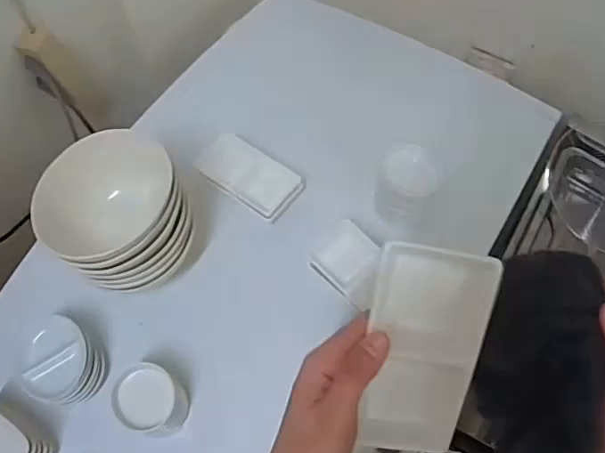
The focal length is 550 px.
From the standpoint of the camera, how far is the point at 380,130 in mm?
734

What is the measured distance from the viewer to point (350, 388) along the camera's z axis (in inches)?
11.11

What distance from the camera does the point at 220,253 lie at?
0.633 meters

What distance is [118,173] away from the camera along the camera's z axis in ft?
1.741

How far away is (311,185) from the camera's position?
0.678 metres

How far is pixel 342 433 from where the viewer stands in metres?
0.284

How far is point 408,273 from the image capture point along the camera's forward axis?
29.7cm
